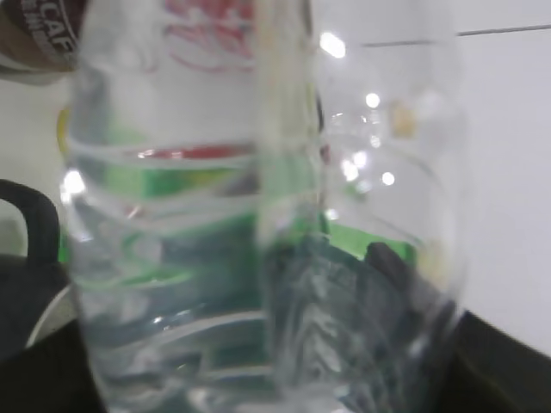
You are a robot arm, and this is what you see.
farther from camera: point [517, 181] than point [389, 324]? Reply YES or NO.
YES
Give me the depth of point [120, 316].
8.3 cm
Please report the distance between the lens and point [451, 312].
8.5 cm
